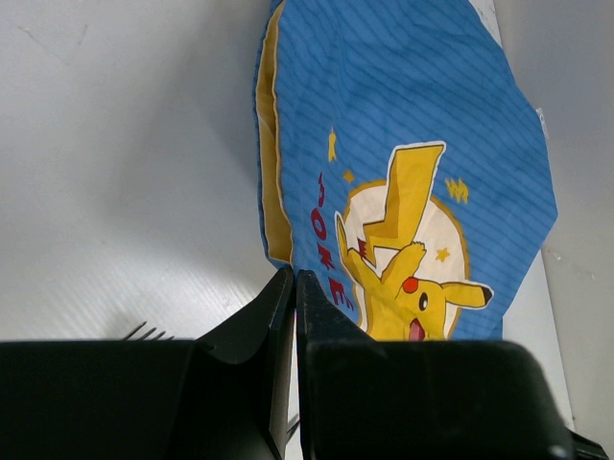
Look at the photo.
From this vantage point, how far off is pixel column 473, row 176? 378 mm.
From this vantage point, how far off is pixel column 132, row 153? 219 mm.
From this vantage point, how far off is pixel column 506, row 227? 409 mm.
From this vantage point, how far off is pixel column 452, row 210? 373 mm.
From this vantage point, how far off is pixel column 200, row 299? 253 mm.
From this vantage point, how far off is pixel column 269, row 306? 102 mm.
